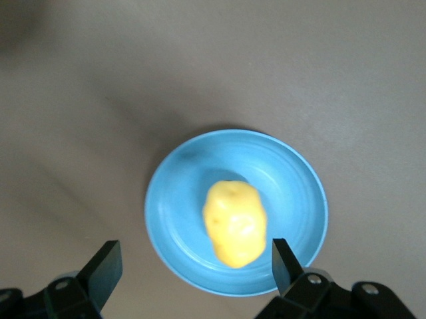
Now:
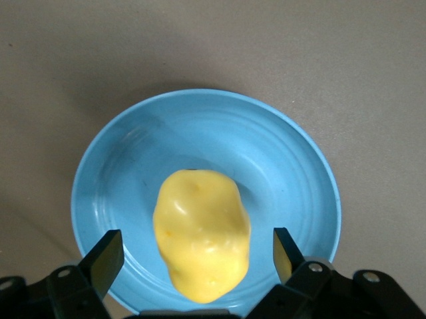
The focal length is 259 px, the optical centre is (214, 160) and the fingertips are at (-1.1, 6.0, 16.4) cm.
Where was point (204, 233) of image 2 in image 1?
[238, 222]
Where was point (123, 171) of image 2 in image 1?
[179, 182]
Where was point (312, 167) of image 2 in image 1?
[308, 179]
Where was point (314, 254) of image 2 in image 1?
[310, 239]
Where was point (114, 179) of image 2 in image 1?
[173, 187]
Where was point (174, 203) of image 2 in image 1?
[219, 202]
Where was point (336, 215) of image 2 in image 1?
[324, 212]
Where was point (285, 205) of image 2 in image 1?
[290, 204]
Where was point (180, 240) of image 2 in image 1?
[222, 225]
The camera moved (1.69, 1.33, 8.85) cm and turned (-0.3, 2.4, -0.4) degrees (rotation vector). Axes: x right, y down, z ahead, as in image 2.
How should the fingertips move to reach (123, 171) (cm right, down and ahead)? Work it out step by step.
In image 1: (179, 182)
Lens distortion: small
Without the rotation = (179, 182) rotated by (0.3, -2.4, 0.4) degrees = (168, 180)
Parallax in x = 168 - 123 = 45 px
Pixels from centre = 168 - 214 = -46 px
Depth = (focal length * move right - pixels from centre * move ahead) / parallax = (259 * 1.69 - (-46) * 8.85) / 45 = (437.71 - (-407.1)) / 45 = 844.81 / 45 = 18.8 cm
Right of the camera = (x - centre x) * depth / focal length = (123 - 214) * 18.8 / 259 = -6.6 cm
Down from the camera = (y - centre y) * depth / focal length = (171 - 160) * 18.8 / 259 = 0.8 cm
From the fingertips = (right, down, depth) - fingertips = (-6.6, 0.8, 18.8) - (-1.1, 6.0, 16.4) = (-5.5, -5.2, 2.4) cm
Is that point where the fingertips would close? no
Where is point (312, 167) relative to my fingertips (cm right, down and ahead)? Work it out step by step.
In image 1: (308, 179)
Lens distortion: small
Without the rotation = (308, 179) rotated by (0.3, -2.4, 0.4) degrees = (296, 178)
Parallax in x = 296 - 312 = -16 px
Pixels from centre = 296 - 214 = 82 px
Depth = (focal length * move right - pixels from centre * move ahead) / parallax = (259 * 1.69 - 82 * 8.85) / (-16) = (437.71 - 725.7) / (-16) = -287.99 / (-16) = 18.0 cm
Right of the camera = (x - centre x) * depth / focal length = (312 - 214) * 18.0 / 259 = 6.8 cm
Down from the camera = (y - centre y) * depth / focal length = (167 - 160) * 18.0 / 259 = 0.5 cm
From the fingertips = (right, down, depth) - fingertips = (6.8, 0.5, 18.0) - (-1.1, 6.0, 16.4) = (7.9, -5.5, 1.6) cm
Is that point where the fingertips would close? no
